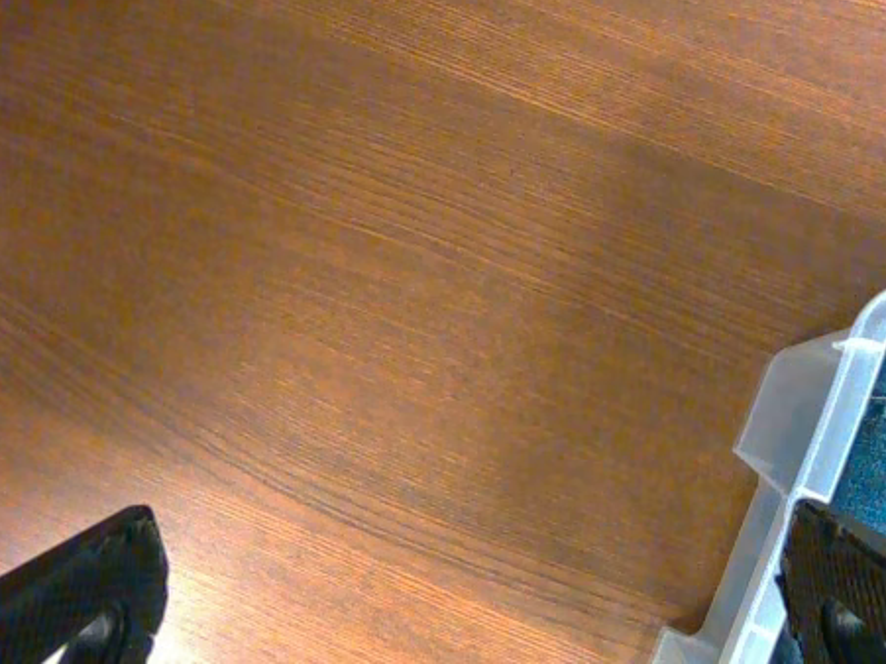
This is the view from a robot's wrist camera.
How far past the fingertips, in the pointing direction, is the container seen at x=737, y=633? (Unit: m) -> about 0.080 m
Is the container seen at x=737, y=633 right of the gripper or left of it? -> right
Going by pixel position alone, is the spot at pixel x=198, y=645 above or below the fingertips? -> below
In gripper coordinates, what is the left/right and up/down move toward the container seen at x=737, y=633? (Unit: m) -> right 0.091 m; down 0.127 m
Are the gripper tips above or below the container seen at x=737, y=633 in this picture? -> above
